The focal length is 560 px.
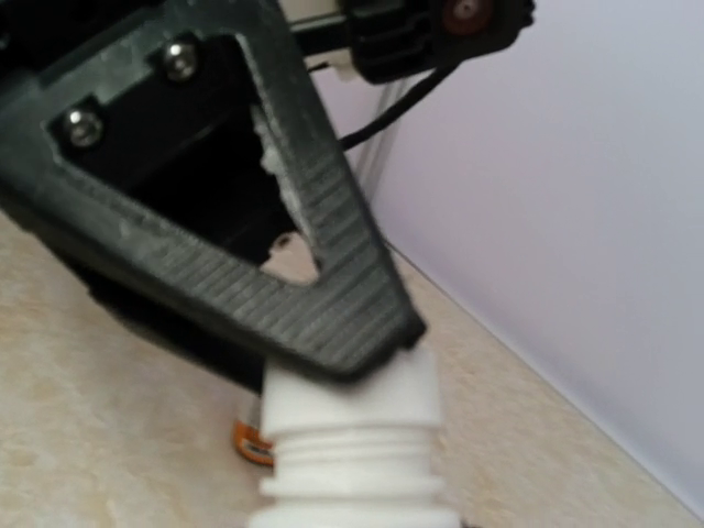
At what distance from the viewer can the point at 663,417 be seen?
1.889 ft

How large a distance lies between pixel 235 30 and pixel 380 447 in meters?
0.072

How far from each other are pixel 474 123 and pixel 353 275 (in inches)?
30.03

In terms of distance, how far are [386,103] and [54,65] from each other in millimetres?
856

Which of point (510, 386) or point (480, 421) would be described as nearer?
point (480, 421)

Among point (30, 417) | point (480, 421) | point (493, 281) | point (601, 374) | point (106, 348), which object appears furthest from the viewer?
point (493, 281)

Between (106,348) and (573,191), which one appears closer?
(106,348)

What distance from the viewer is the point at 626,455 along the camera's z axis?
1.868 ft

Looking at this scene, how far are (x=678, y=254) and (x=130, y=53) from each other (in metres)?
0.621

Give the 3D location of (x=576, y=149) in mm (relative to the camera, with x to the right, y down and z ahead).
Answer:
(286, -143, 659)

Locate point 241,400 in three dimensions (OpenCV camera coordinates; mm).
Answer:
(-91, 118, 473)

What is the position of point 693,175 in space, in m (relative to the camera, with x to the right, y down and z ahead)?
(0.375, -0.096, 0.545)

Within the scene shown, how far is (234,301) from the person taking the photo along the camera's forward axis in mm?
78

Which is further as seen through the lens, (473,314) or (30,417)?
(473,314)

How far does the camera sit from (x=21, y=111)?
85mm

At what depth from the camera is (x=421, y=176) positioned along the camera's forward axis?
880 millimetres

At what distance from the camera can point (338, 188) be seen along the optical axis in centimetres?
8.4

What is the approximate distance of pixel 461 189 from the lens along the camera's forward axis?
81.4 cm

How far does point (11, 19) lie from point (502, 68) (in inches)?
29.42

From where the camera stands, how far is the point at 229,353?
110mm

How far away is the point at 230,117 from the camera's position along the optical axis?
0.344 feet

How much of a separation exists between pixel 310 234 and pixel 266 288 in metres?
0.010

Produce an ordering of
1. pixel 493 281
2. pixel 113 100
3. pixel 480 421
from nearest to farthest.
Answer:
pixel 113 100, pixel 480 421, pixel 493 281
